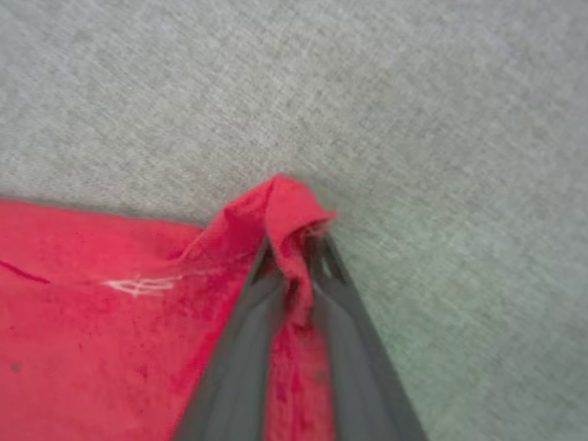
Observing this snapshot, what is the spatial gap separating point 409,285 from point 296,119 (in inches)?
2.36

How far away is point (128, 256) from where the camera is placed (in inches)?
3.66

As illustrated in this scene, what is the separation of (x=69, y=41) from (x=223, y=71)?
1.79 inches

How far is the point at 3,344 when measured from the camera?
0.096 meters

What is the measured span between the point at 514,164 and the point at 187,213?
0.322 feet

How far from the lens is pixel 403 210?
0.097m

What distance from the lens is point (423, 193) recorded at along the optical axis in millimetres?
96

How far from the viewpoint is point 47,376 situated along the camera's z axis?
0.097 meters

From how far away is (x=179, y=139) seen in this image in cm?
9.3

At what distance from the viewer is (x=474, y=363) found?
0.339 ft

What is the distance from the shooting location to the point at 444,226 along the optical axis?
0.320ft

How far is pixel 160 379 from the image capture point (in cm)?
9.8

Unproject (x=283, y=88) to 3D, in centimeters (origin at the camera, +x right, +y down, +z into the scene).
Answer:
(-0.3, -3.8, 9.2)

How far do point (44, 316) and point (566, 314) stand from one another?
16.1 cm

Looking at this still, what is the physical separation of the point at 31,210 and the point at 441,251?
122 mm

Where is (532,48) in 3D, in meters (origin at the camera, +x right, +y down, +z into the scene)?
(0.070, -0.051, 0.093)

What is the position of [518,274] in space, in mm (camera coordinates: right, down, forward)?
(69, 16, 100)

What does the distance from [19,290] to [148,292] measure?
0.129 feet
